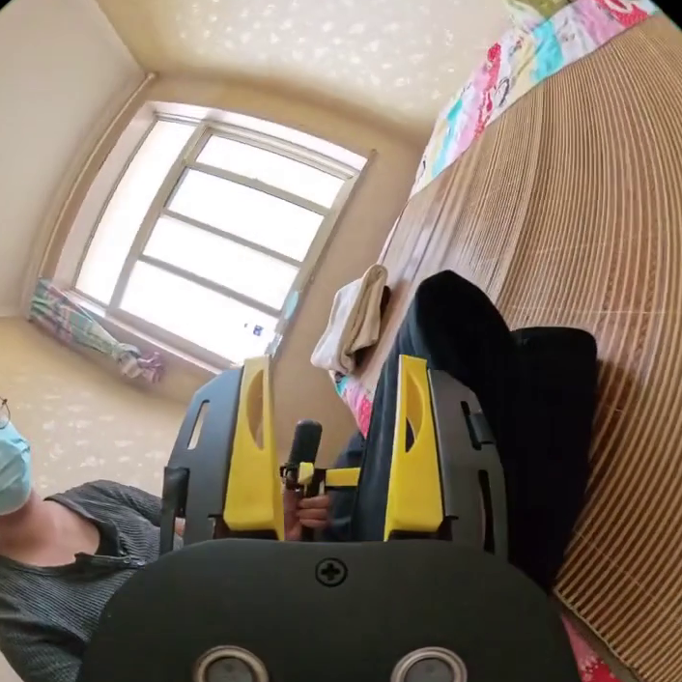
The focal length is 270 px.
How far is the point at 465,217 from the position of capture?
1.907ft

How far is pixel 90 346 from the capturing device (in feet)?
5.13

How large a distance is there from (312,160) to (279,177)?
0.29 metres

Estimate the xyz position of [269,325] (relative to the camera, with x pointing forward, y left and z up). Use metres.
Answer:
(2.033, 0.542, 0.127)

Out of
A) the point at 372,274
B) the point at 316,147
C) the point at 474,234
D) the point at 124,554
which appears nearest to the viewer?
the point at 124,554

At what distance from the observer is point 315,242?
6.401ft

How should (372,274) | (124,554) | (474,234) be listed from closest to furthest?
(124,554) < (474,234) < (372,274)

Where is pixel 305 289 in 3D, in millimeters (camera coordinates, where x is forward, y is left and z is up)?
(1900, 248, 368)

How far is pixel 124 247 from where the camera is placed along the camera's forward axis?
6.137 feet

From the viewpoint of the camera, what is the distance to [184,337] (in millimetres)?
1967

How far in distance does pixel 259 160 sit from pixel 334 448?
7.937 ft

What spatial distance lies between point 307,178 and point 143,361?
1876 millimetres

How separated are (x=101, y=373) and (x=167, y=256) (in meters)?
1.06

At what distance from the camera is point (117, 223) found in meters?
1.84

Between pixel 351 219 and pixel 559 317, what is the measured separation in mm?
1796

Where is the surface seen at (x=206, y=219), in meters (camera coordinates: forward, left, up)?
(1.923, 1.067, 0.995)

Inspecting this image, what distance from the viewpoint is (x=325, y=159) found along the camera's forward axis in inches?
74.86

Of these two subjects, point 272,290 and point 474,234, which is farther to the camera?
point 272,290

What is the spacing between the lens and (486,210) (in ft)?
1.62

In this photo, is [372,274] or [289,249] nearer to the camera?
[372,274]

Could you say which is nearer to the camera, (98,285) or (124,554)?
(124,554)

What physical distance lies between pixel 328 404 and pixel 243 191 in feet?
5.94

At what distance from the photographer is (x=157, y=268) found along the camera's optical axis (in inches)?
75.18
